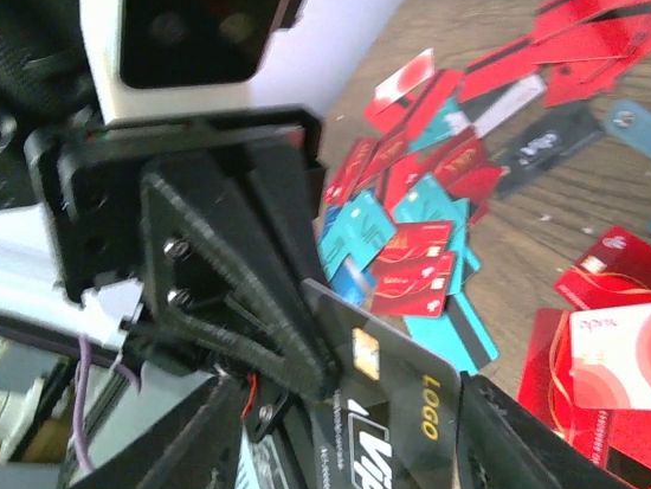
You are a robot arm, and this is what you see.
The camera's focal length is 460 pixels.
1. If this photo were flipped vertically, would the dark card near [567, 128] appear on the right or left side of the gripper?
Right
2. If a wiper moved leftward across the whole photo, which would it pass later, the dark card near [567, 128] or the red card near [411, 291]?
The red card
